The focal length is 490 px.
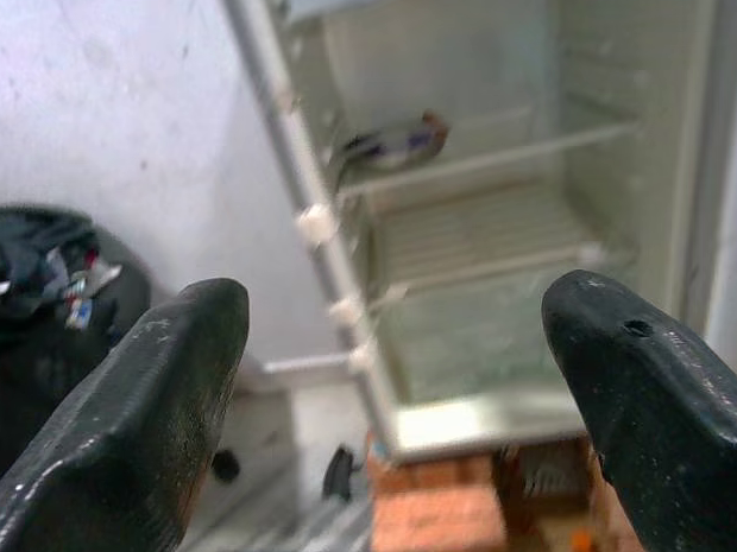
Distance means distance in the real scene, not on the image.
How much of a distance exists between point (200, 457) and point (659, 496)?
0.068m

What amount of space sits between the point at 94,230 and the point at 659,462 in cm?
120.9

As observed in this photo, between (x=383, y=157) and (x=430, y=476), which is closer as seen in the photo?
(x=383, y=157)

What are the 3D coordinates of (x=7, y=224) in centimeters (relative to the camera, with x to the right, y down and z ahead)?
(-70.9, -10.1, 94.8)

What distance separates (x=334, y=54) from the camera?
796 millimetres

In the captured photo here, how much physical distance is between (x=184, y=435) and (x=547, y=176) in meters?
0.912

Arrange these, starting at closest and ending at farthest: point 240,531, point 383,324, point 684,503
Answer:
point 684,503 → point 383,324 → point 240,531

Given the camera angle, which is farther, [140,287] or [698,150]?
[140,287]

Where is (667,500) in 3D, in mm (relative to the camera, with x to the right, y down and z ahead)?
(41, 31, 65)

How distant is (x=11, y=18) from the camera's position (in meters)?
0.876

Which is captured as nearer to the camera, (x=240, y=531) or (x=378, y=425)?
(x=378, y=425)

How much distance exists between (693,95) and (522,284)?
31.7 cm

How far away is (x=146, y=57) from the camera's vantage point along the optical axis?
89.8 centimetres

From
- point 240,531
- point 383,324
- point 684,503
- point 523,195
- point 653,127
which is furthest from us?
point 240,531

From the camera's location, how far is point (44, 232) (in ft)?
3.151

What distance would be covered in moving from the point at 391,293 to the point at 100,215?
74.0cm

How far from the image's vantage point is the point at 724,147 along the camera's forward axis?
1.495 ft

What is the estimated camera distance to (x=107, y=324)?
2.798 ft

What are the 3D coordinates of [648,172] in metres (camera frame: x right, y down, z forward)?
(0.349, -0.129, 0.597)

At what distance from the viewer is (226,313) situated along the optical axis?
91 millimetres

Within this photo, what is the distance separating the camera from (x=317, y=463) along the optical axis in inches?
43.06

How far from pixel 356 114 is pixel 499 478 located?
745 millimetres

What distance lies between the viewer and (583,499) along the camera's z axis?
88.3 centimetres
